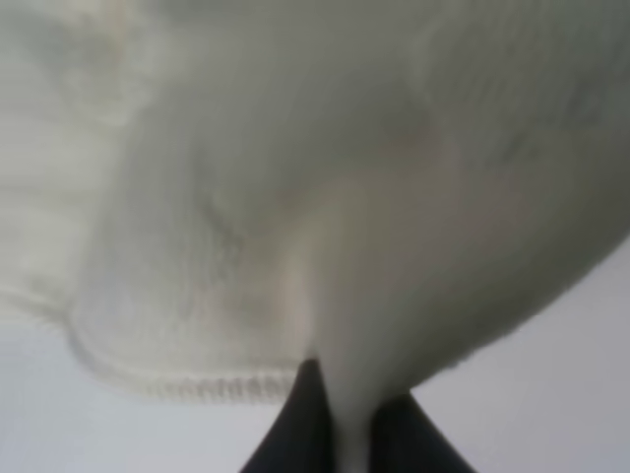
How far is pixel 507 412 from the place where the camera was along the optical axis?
5.93 inches

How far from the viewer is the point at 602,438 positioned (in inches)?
5.87

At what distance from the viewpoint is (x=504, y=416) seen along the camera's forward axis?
0.15 m

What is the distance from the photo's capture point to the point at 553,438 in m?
0.15

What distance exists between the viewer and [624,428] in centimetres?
14.8

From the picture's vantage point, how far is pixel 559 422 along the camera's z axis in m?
0.15

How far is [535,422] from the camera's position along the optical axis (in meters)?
0.15

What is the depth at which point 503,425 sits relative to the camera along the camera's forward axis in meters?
0.15

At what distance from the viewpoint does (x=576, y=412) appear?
148 mm
